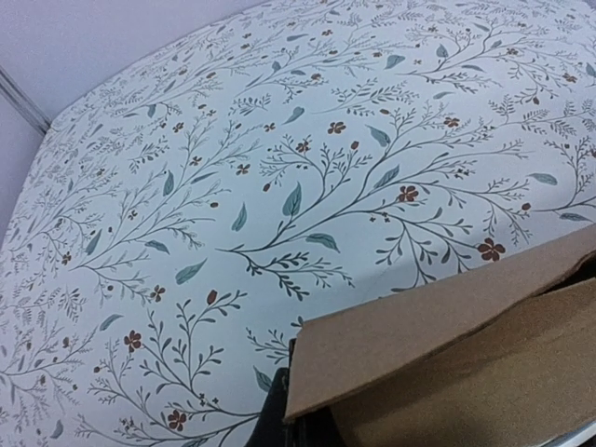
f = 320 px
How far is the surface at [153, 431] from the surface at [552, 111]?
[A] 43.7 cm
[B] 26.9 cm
[A]
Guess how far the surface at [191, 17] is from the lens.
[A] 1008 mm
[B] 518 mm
[B]
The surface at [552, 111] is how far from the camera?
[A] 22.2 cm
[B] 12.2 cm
[A]
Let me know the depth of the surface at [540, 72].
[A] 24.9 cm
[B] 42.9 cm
[A]
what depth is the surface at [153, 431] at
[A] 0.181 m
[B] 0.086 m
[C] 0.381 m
[A]
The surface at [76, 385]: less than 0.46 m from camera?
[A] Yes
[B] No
[A]
